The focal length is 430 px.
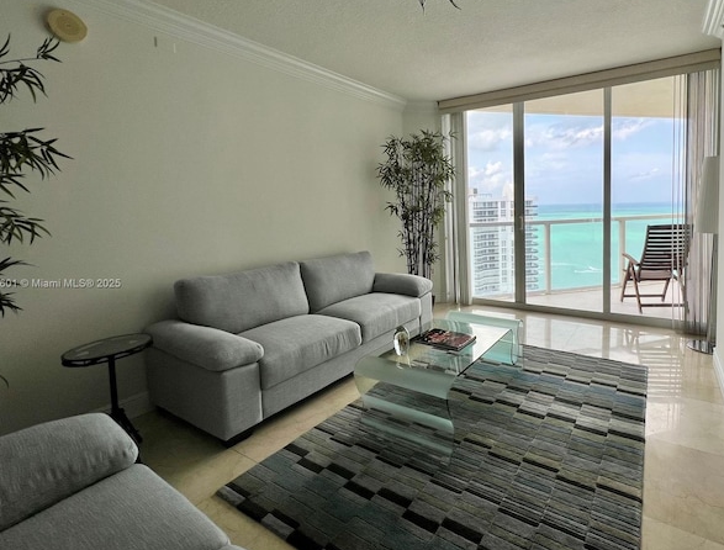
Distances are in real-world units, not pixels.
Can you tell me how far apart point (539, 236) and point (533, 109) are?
4.91 feet

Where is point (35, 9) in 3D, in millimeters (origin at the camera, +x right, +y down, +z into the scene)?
(-1740, -1412, 2285)

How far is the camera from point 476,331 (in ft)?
10.1

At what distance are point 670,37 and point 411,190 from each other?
2639 millimetres

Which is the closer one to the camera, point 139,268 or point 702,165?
point 139,268

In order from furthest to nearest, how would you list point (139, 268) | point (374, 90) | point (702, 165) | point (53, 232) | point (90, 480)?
point (374, 90), point (702, 165), point (139, 268), point (53, 232), point (90, 480)

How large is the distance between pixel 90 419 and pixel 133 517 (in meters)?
0.50

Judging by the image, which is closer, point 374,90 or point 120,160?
point 120,160

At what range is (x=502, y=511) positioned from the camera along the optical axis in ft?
5.95

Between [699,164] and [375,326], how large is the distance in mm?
3231

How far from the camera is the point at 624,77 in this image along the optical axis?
4186mm

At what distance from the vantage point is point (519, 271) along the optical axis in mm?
5257

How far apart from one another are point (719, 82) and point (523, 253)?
2297 mm

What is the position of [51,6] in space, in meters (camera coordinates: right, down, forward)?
(-1.69, -1.45, 2.33)

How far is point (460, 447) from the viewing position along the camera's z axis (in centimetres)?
232

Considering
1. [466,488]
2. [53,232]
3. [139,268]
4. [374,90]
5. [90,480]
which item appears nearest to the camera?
[90,480]

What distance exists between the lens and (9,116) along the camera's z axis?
7.19 feet

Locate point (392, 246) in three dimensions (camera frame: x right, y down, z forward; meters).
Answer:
(0.38, -0.36, 5.38)

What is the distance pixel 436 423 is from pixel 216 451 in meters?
1.22

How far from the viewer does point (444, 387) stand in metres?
2.10

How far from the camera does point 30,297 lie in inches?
90.7

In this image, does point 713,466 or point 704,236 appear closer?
point 713,466

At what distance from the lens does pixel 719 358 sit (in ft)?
10.4
